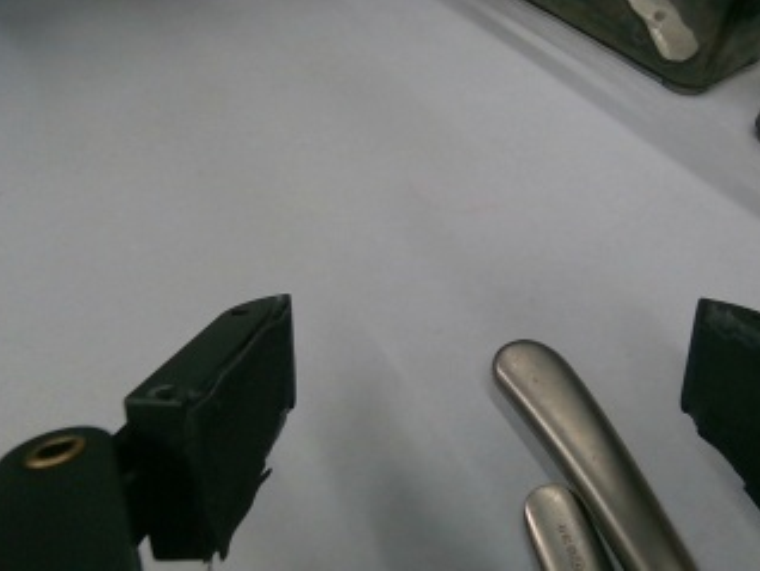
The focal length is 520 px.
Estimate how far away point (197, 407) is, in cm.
6.1
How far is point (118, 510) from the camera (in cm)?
4.9
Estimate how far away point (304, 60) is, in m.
0.224
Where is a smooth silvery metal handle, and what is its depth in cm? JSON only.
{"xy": [543, 388], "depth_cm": 12.6}
